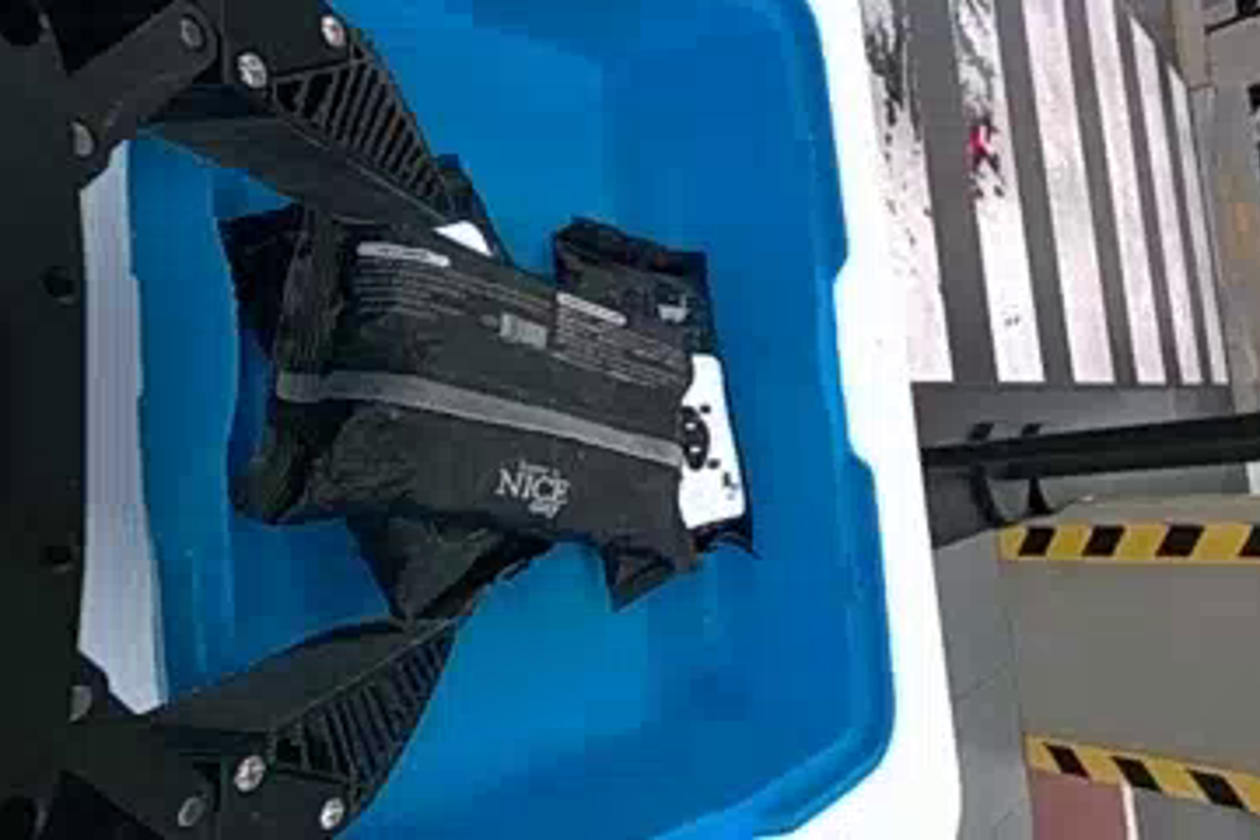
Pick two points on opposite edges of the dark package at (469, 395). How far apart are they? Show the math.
True span ~ 12.2 cm
Edge pixels: (274, 363), (678, 431)
Span in pixels = sqrt((678 - 274)**2 + (431 - 363)**2) = 410 px
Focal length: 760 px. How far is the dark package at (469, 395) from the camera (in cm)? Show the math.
Distance from the camera = focal length * true span / span in pixels = 760 * 12.2 / 410 = 22.6 cm
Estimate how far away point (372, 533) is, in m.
0.214
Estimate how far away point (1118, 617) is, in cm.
205.3
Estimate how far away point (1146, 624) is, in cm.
201.0
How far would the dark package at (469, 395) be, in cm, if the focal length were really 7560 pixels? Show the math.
Distance from the camera = focal length * true span / span in pixels = 7560 * 12.2 / 410 = 225.0 cm
